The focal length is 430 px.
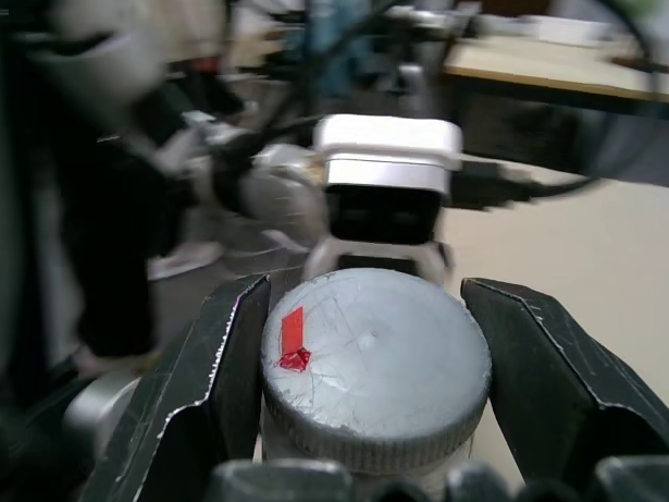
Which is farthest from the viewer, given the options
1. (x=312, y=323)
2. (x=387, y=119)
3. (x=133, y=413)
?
(x=387, y=119)

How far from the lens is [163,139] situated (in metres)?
0.298

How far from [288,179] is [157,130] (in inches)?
3.90

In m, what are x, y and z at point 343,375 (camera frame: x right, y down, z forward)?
(0.002, 0.022, 0.075)

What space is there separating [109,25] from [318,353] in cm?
25.8

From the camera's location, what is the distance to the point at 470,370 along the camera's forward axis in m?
0.077

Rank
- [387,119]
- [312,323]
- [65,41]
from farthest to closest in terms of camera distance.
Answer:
[65,41], [387,119], [312,323]

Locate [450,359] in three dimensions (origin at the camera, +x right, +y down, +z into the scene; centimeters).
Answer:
(2.1, 2.0, 7.8)

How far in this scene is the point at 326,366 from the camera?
7.7 cm

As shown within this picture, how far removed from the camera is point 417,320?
0.085 m

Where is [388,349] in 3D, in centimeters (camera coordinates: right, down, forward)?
(1.0, 1.8, 8.0)

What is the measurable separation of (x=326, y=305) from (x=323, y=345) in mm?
11

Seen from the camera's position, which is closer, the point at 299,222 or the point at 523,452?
the point at 523,452

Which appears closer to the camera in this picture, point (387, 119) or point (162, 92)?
point (387, 119)

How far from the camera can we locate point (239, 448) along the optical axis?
0.070 meters

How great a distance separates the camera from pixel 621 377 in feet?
0.204

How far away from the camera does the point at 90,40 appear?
9.45 inches

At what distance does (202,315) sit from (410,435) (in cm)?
4.2

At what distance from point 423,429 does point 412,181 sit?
8.8 cm

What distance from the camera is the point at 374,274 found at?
9.8 cm

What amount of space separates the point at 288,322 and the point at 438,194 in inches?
3.08

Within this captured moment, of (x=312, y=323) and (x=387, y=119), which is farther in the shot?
(x=387, y=119)

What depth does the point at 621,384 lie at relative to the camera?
0.061m
